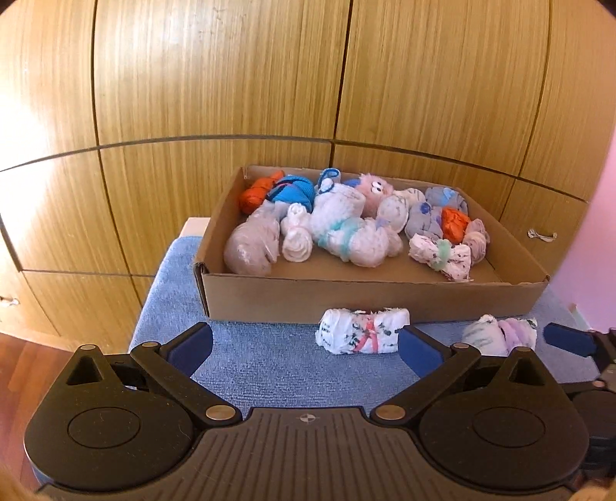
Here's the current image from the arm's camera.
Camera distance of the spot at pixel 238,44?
It's roughly 25.2 cm from the lens.
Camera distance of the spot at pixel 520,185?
It's roughly 39.8 cm from the lens.
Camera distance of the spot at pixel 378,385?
It's roughly 17.5 cm from the lens.
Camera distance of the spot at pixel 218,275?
It's roughly 17.5 cm from the lens.
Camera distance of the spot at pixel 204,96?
It's roughly 28.9 cm from the lens.
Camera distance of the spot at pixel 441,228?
It's roughly 31.6 cm from the lens.
